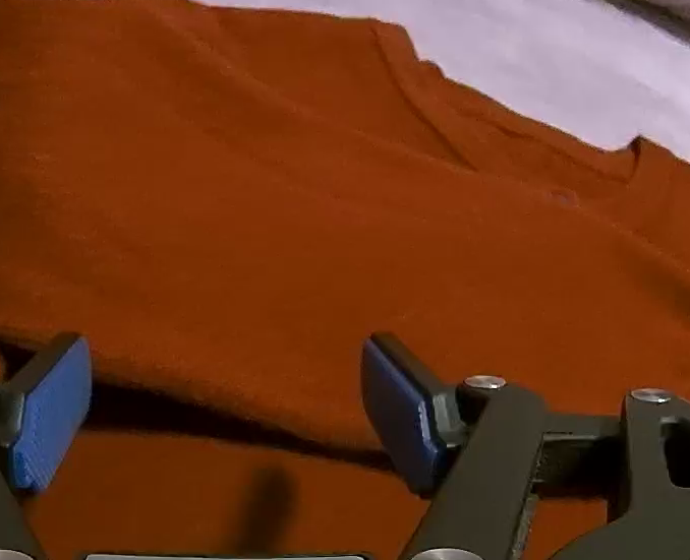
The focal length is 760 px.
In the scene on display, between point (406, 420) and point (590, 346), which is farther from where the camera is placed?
point (590, 346)

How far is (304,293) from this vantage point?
199 mm

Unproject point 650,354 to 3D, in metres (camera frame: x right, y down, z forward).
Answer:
(0.114, 0.030, 0.267)

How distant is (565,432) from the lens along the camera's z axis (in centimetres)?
10.3

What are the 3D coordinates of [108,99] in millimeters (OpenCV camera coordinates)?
(-67, -51, 204)

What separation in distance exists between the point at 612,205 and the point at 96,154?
0.865 feet

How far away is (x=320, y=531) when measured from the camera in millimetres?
168

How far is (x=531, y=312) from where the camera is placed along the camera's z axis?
0.800ft

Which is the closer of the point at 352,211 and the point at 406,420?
the point at 406,420

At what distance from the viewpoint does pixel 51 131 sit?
18.8 centimetres

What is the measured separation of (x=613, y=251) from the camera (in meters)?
0.283

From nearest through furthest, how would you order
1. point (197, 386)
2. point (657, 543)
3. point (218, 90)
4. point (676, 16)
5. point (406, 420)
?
point (657, 543)
point (406, 420)
point (197, 386)
point (218, 90)
point (676, 16)

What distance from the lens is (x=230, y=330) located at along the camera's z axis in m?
0.181

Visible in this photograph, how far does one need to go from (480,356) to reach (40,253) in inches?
4.95

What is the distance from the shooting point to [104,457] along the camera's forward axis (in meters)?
0.158

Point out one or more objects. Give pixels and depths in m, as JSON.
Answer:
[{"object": "collar", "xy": [515, 142], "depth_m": 0.353}]

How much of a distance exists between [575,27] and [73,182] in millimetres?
433

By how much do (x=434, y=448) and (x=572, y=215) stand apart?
198 millimetres
